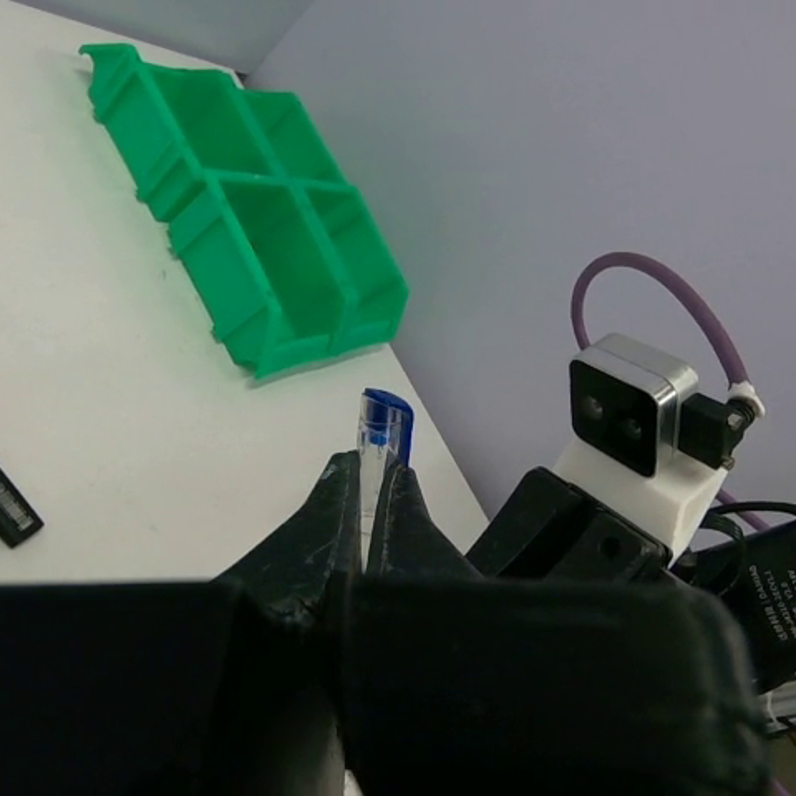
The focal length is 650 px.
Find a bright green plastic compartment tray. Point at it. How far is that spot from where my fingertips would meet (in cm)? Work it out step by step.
Where the fingertips would meet: pixel (374, 476), depth ~ 14.9 cm
Bright green plastic compartment tray: pixel (292, 269), depth ~ 66.4 cm
Ahead = object depth - fingertip depth = 66.4 - 14.9 = 51.5 cm
Right of the fingertips ~ -10.5 cm
Down from the fingertips ~ -15.4 cm
Distance = sqrt(ahead**2 + right**2 + down**2) = sqrt(51.5**2 + (-10.5)**2 + (-15.4)**2) = 54.8 cm
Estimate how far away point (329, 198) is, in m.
0.733
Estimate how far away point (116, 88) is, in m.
0.582
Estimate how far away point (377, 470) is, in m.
0.134
